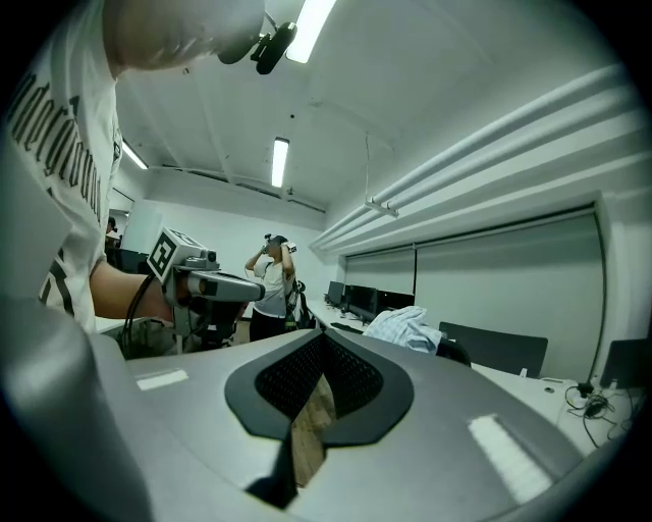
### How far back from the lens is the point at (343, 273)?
326.4cm or so.

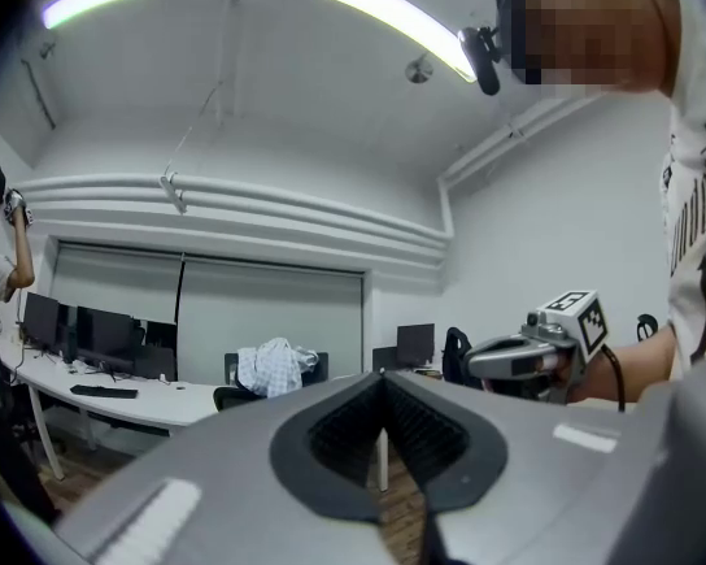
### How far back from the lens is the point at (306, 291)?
185.1cm or so.

